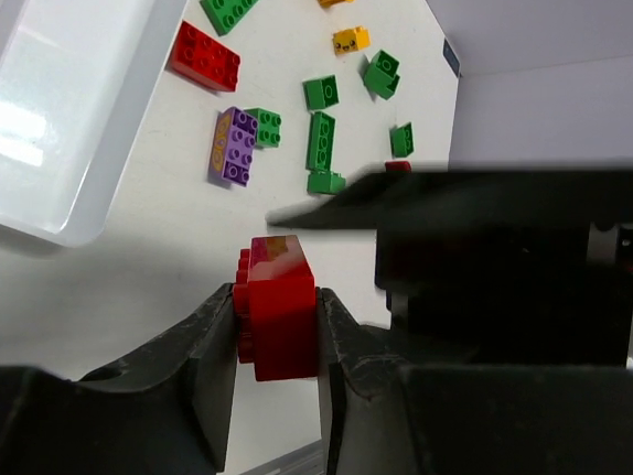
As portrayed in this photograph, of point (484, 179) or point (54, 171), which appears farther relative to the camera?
point (54, 171)

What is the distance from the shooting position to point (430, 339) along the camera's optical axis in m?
0.186

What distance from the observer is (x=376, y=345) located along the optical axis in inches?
3.51

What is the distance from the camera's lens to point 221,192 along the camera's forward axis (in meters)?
0.389

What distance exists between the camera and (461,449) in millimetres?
30

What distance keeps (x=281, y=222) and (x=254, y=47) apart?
1.048 feet

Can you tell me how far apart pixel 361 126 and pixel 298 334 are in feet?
1.727

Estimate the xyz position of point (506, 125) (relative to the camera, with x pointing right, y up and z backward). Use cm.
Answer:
(39.4, 23.3, -92.1)

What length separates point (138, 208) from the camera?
31.9 cm

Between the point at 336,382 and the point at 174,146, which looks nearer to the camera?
the point at 336,382

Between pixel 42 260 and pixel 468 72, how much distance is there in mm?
937

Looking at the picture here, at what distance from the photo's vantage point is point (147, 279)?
1.085 ft

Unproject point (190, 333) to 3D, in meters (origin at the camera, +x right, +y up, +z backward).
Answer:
(-0.028, -0.021, -0.094)

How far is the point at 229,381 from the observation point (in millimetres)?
67

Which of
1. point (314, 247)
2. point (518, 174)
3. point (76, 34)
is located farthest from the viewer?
point (314, 247)

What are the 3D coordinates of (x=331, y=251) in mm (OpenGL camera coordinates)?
(18, -18, -554)

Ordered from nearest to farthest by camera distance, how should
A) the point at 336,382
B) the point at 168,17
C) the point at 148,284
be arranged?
the point at 336,382, the point at 168,17, the point at 148,284

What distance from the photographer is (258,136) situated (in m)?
0.397

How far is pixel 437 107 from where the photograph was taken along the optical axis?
829 millimetres

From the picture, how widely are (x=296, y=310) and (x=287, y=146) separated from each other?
365 mm

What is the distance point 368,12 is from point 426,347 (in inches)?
21.00

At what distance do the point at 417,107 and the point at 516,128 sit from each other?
286 millimetres
